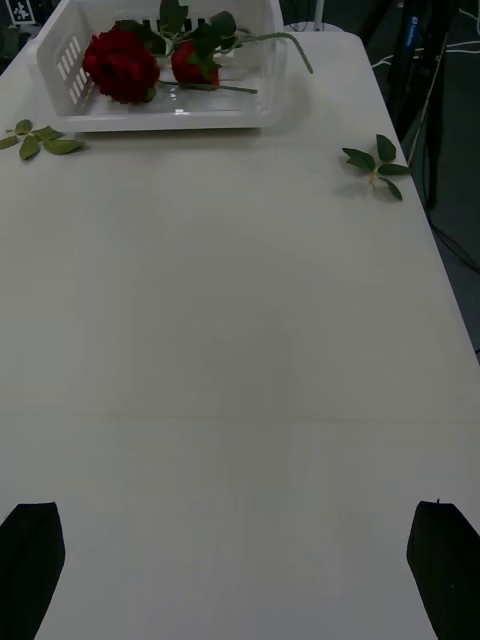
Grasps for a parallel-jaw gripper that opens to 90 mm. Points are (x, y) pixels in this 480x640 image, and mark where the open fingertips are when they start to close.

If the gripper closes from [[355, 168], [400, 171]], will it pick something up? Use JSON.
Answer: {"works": false, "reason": "finger_hits_object"}

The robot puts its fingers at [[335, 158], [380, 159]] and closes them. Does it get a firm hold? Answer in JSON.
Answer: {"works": true}

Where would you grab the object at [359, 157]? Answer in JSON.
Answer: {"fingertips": [[338, 160], [382, 161]]}

